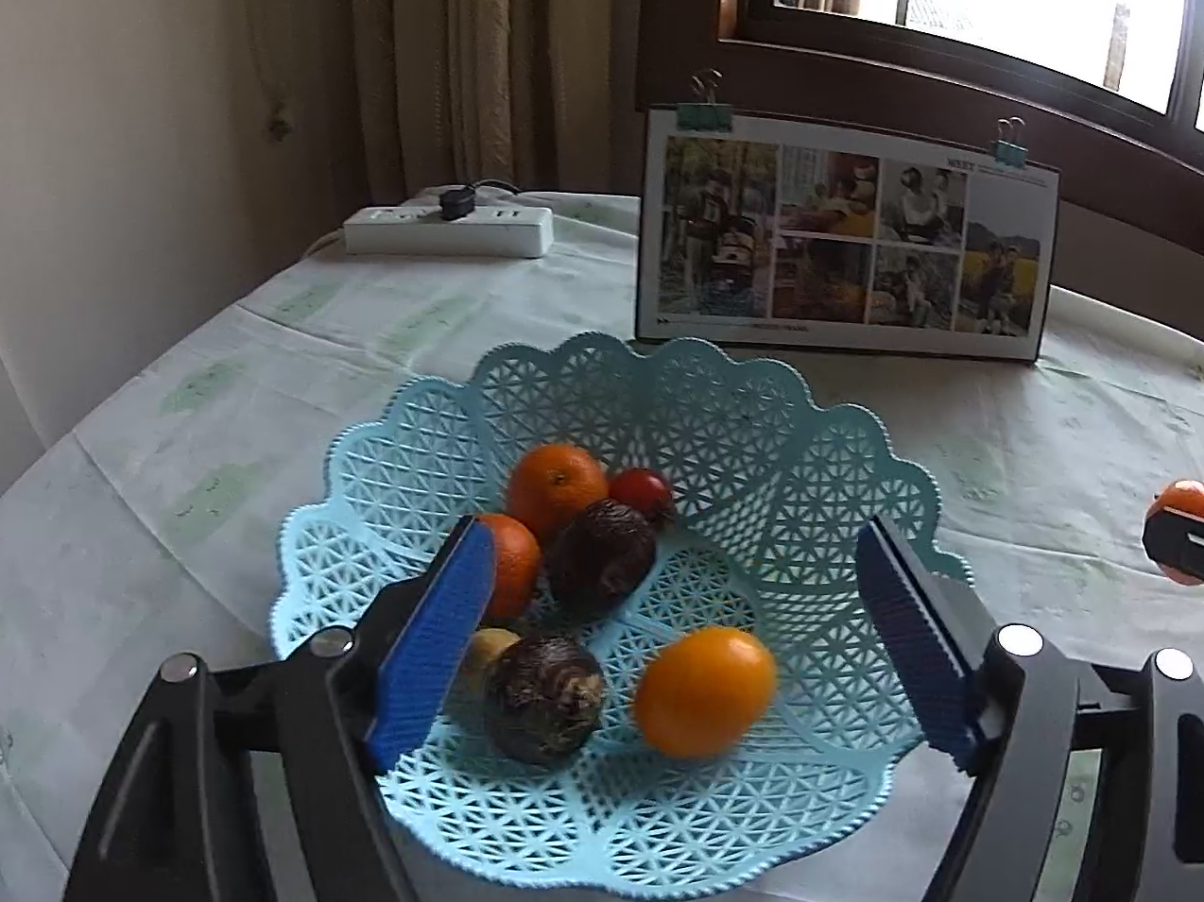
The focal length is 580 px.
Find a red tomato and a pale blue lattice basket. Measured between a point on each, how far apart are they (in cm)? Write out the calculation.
Red tomato: pixel (642, 490), depth ~ 22.3 cm
Pale blue lattice basket: pixel (779, 482), depth ~ 23.3 cm
Difference in the image plane ~ 5.6 cm
Depth difference = 23.3 - 22.3 = 1.0 cm
Straight-line distance = sqrt(difference in the image plane**2 + depth difference**2) = sqrt(5.6**2 + 1.0**2) = 5.7 cm
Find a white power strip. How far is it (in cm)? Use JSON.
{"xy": [495, 230], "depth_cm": 44.0}
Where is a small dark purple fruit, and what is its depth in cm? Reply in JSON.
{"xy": [542, 699], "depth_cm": 13.7}
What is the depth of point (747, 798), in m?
0.125
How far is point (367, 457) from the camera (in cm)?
19.0
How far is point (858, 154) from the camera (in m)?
0.324
